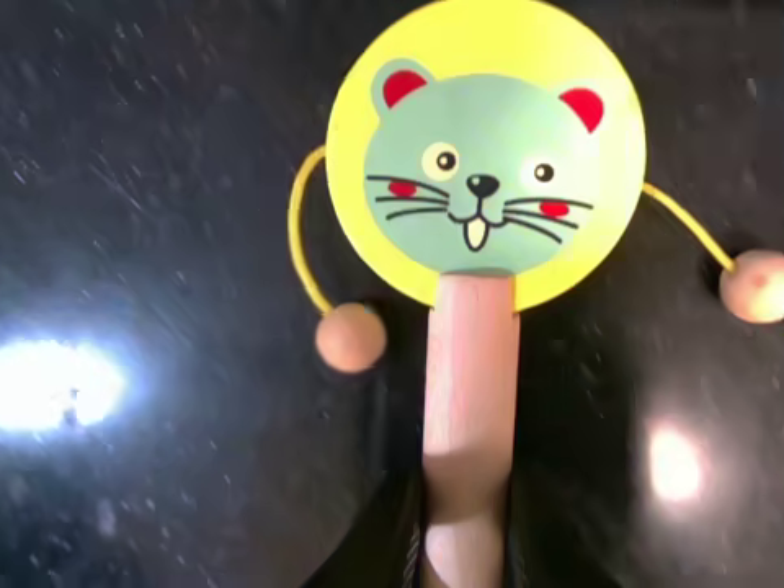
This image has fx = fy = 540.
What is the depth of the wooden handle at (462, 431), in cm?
7.9
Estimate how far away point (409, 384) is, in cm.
9.7
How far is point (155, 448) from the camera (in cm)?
10.2
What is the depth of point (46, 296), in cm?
10.0
